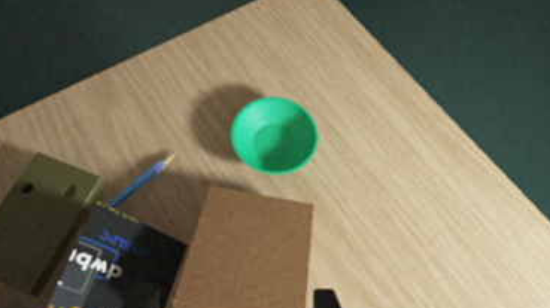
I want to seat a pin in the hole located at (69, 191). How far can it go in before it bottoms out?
Around 0.6 centimetres
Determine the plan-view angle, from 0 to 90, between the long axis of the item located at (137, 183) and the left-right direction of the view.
Around 46 degrees
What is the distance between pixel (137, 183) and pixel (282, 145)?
Around 17.4 centimetres
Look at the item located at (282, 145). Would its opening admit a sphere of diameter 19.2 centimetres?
No
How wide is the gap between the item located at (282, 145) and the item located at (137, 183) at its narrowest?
Around 6.9 centimetres
